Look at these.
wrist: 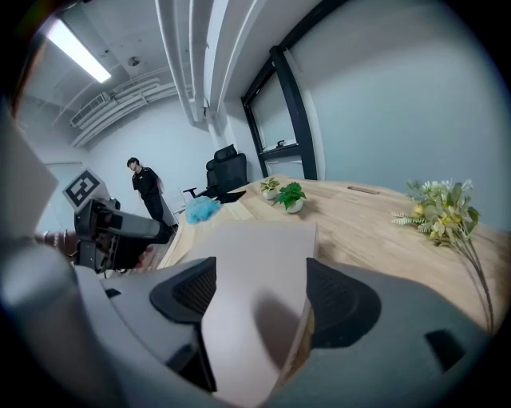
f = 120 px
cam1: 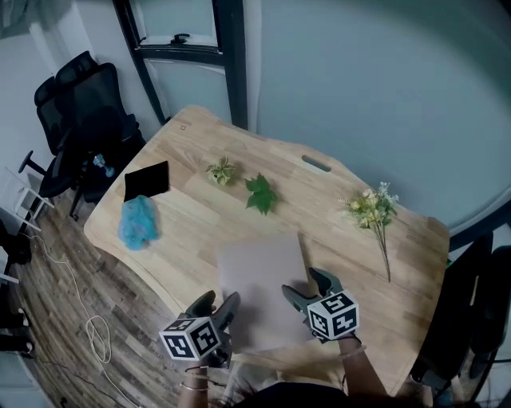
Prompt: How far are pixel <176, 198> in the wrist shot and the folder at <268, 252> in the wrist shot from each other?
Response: 8.9 feet.

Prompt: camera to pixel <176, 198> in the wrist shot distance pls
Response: 7.5 feet.

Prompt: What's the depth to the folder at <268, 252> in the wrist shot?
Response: 0.6 feet.

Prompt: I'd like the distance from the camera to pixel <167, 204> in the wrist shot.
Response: 7.2 feet.

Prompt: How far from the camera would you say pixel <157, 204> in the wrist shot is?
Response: 6.6 feet.

